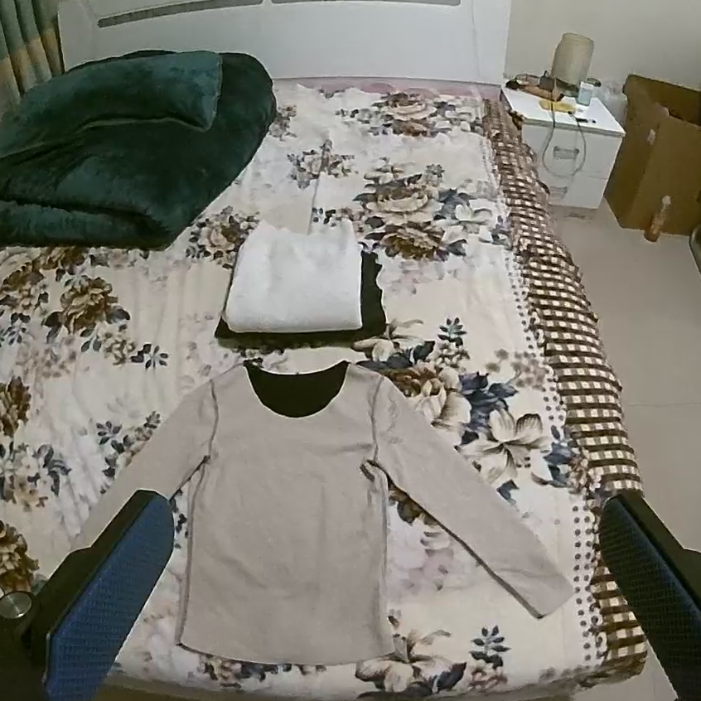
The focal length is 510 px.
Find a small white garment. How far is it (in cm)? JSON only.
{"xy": [295, 281], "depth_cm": 90.9}
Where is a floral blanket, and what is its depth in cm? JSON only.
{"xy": [41, 366], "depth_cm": 86.1}
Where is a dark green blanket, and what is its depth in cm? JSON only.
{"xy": [124, 183], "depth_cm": 101.9}
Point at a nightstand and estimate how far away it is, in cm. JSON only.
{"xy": [576, 146], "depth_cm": 166.1}
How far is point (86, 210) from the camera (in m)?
1.05
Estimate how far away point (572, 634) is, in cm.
62.2
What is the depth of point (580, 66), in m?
1.67
